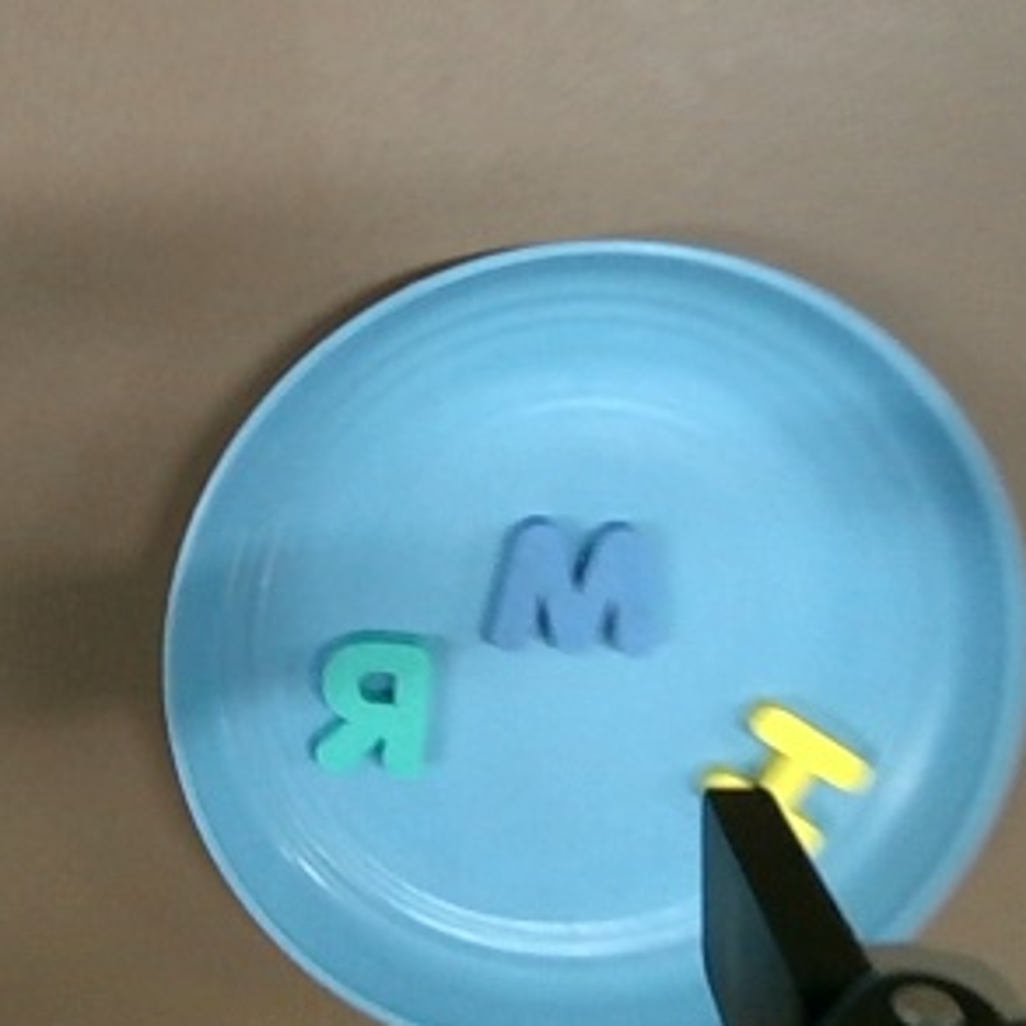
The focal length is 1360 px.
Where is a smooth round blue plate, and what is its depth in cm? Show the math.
Position in the image: (915, 523)
Edge pixels: (219, 863), (970, 434)
Apparent size = √((970 - 219)² + (863 - 434)²) = 865 px
Actual size ≈ 19.8 cm
Distance from the camera = focal length · actual size / apparent size = 1360 · 19.8 / 865 = 31.1 cm
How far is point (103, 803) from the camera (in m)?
0.336
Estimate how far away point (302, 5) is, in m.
0.313
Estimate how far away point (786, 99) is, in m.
0.317
